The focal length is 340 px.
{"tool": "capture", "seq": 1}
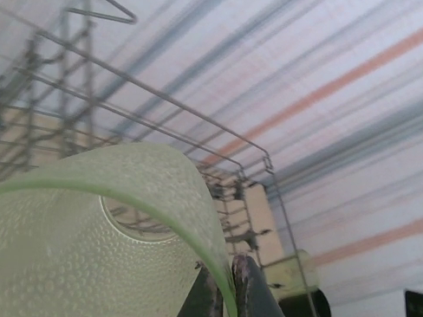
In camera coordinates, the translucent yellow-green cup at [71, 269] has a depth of 128 mm.
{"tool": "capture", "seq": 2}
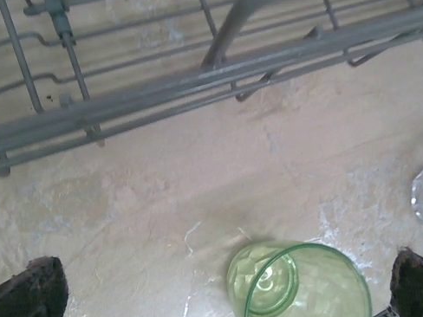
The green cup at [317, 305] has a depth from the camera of 264 mm.
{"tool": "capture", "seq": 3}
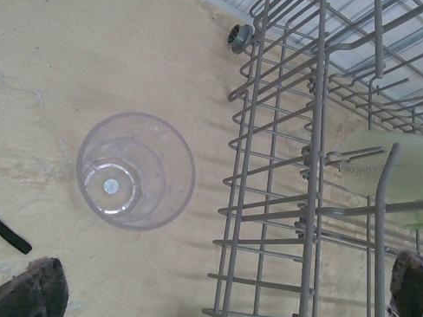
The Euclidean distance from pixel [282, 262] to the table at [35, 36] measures 343 mm.
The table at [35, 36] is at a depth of 309 mm.
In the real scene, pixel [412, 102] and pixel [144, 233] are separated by 556 mm, point to point.
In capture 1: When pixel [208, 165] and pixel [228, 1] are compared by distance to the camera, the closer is pixel [228, 1].
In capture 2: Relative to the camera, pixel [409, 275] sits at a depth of 84 mm.
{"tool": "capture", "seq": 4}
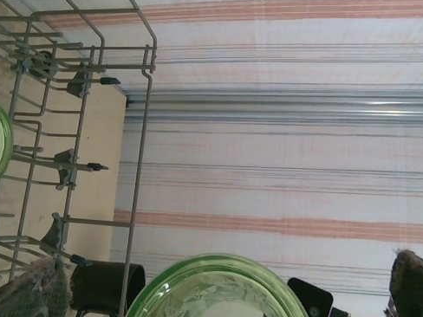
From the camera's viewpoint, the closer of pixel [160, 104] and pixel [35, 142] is pixel [35, 142].
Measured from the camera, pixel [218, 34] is 500 mm away.
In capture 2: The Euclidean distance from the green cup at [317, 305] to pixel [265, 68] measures 211 mm.
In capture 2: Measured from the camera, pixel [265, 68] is 130 mm away.
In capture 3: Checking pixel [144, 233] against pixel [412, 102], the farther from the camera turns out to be pixel [412, 102].
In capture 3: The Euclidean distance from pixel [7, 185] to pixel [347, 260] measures 399 mm.
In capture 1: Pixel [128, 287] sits 136 mm from the camera.
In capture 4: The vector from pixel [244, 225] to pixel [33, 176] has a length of 409 mm.
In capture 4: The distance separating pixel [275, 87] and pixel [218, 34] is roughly 208 mm.
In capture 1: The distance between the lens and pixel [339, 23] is 538 mm.
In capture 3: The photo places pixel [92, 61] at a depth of 330 mm.
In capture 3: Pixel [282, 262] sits 387 mm from the camera.
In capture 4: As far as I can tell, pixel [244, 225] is 698 mm from the camera.
